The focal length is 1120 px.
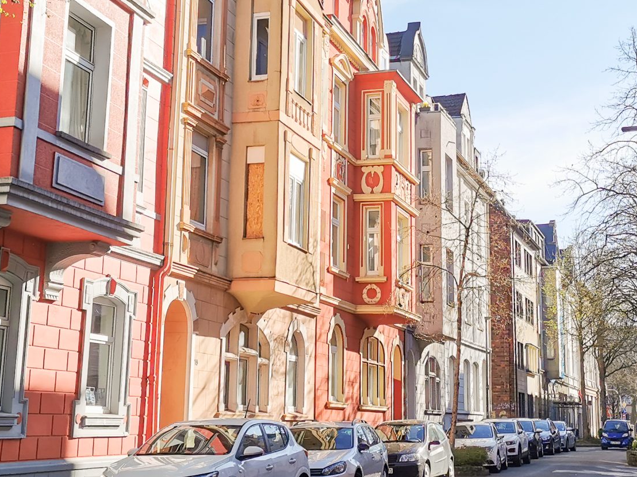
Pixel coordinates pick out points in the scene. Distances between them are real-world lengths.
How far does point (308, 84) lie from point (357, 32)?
7.95m

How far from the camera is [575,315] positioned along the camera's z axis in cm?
4361

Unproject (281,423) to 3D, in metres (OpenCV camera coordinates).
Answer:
(-0.55, 2.81, 17.28)

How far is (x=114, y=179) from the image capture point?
59.2 feet

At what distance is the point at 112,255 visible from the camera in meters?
19.5

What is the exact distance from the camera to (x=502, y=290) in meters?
53.8

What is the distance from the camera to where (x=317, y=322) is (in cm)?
2901

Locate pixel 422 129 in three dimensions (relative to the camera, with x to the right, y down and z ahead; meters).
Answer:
(4.34, -4.57, 46.47)

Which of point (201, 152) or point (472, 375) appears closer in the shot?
point (201, 152)

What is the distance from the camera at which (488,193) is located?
38628 mm

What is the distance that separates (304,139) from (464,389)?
27.5 metres

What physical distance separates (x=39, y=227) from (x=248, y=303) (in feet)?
29.0

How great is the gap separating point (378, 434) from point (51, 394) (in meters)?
7.42

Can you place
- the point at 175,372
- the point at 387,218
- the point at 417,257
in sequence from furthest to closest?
the point at 417,257
the point at 387,218
the point at 175,372

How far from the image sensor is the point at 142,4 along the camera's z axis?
19.0 meters

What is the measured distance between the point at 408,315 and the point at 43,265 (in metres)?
18.1

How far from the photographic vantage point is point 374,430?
74.4 ft

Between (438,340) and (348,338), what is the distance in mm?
8597

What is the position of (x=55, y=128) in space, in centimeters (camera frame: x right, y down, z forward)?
(-384, -161, 1632)

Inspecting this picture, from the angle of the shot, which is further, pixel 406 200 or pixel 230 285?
pixel 406 200

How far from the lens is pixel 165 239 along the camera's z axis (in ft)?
70.5

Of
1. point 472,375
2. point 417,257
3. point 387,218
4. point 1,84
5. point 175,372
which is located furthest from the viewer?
point 472,375
